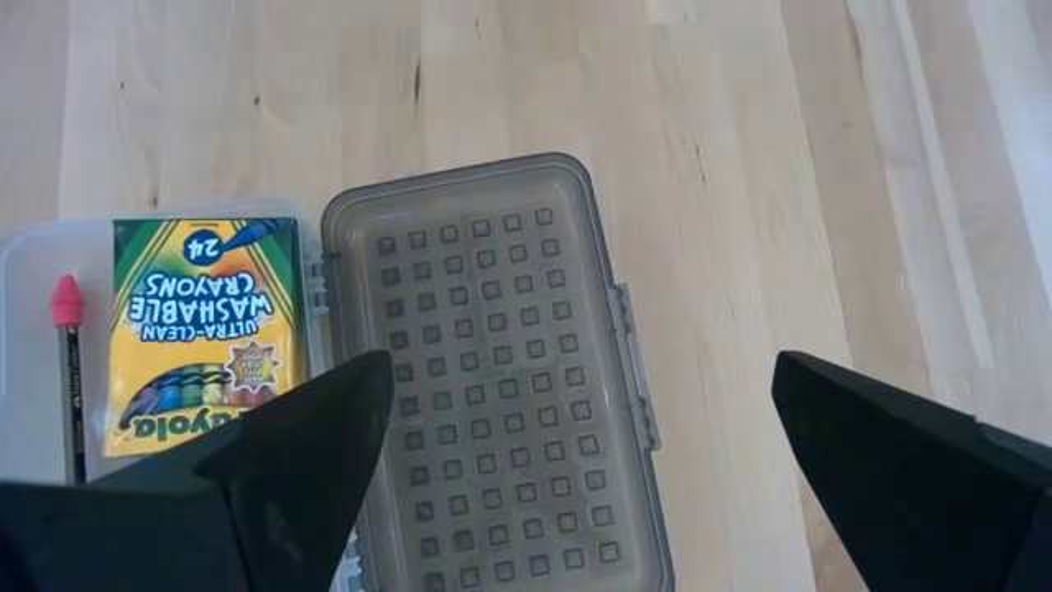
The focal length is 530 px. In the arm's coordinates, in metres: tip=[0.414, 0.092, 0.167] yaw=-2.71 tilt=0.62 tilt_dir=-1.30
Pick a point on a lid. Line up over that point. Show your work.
Lid: pixel (492, 379)
Spot straight below the gripper: (509, 414)
Gap right in the image ≈ -0.010 m
Gap up in the image ≈ 0.018 m
Image right, in the arm's axes = (cos(yaw), sin(yaw)) = (cos(-2.71), sin(-2.71)) = (-0.908, -0.418)
Image up, in the arm's axes = (-sin(yaw), cos(yaw)) = (0.418, -0.908)
Move = gap right × image right + gap up × image up = -0.010 × (-0.908, -0.418) + 0.018 × (0.418, -0.908) = (0.017, -0.012) m
Goal = tip + move = (0.414, 0.092) + (0.017, -0.012) = (0.431, 0.080) m
Distance to move = √(0.017² + (-0.012)²) = 0.021 m
Lined up before moving (within 0.02 m)? 0.021 ≥ 0.02, so no
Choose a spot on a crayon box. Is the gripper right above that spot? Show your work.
Crayon box: pixel (207, 329)
Spot straight below the gripper: (509, 414)
Gap right in the image ≈ -0.129 m
Gap up in the image ≈ 0.032 m
Image right, in the arm's axes = (cos(yaw), sin(yaw)) = (cos(-2.71), sin(-2.71)) = (-0.908, -0.418)
Image up, in the arm's axes = (-sin(yaw), cos(yaw)) = (0.418, -0.908)
Move = gap right × image right + gap up × image up = -0.129 × (-0.908, -0.418) + 0.032 × (0.418, -0.908) = (0.131, 0.025) m
Goal = tip + move = (0.414, 0.092) + (0.131, 0.025) = (0.545, 0.117) m
Distance to move = √(0.131² + 0.025²) = 0.133 m
Lined up (within 0.02 m)? 0.133 ≥ 0.02, so no
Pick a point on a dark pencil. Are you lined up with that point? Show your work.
Dark pencil: pixel (69, 387)
Spot straight below the gripper: (509, 414)
Gap right in the image ≈ -0.207 m
Gap up in the image ≈ 0.012 m
Image right, in the arm's axes = (cos(yaw), sin(yaw)) = (cos(-2.71), sin(-2.71)) = (-0.908, -0.418)
Image up, in the arm's axes = (-sin(yaw), cos(yaw)) = (0.418, -0.908)
Move = gap right × image right + gap up × image up = -0.207 × (-0.908, -0.418) + 0.012 × (0.418, -0.908) = (0.193, 0.076) m
Goal = tip + move = (0.414, 0.092) + (0.193, 0.076) = (0.607, 0.168) m
Distance to move = √(0.193² + 0.076²) = 0.207 m
Lined up (within 0.02 m)? 0.207 ≥ 0.02, so no
